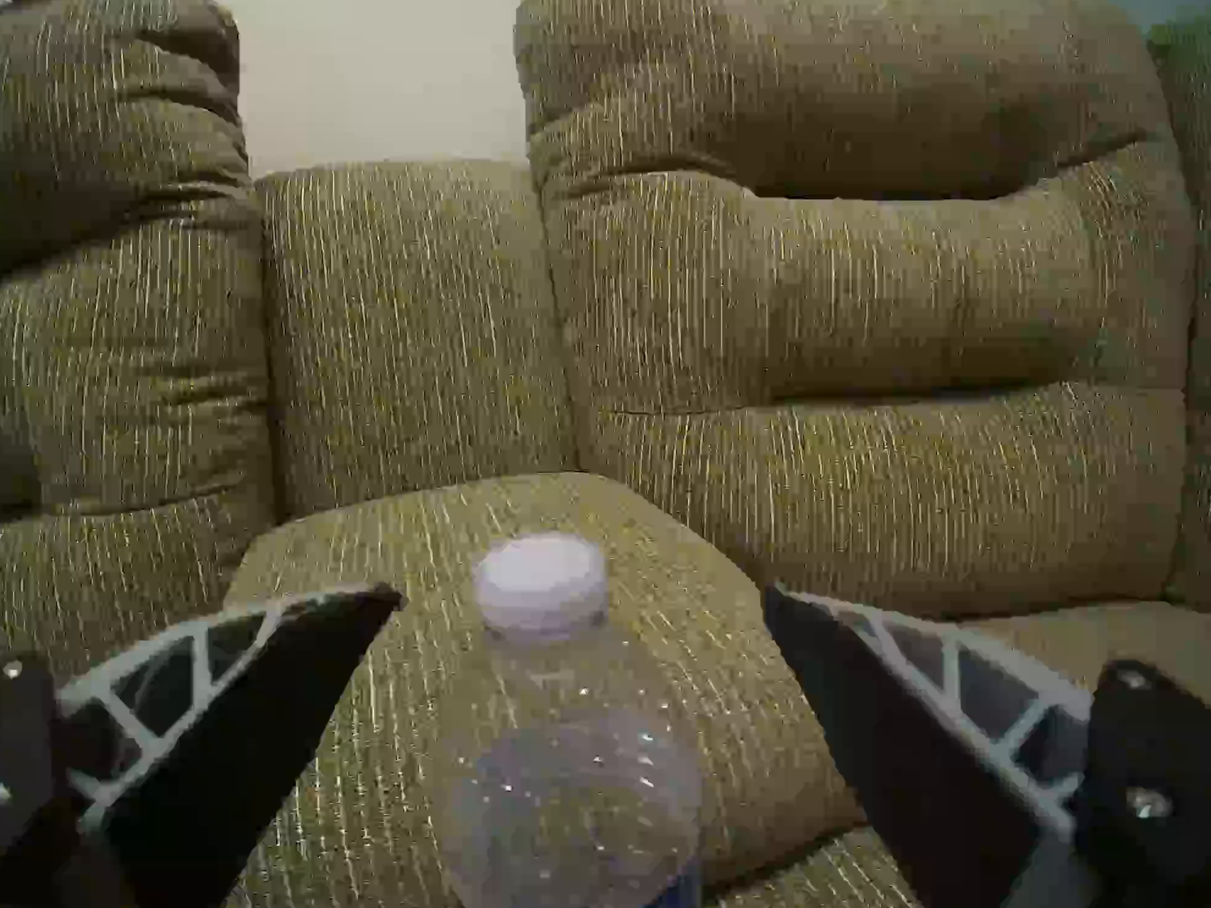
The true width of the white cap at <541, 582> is 28 millimetres.
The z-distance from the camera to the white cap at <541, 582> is 119 millimetres.
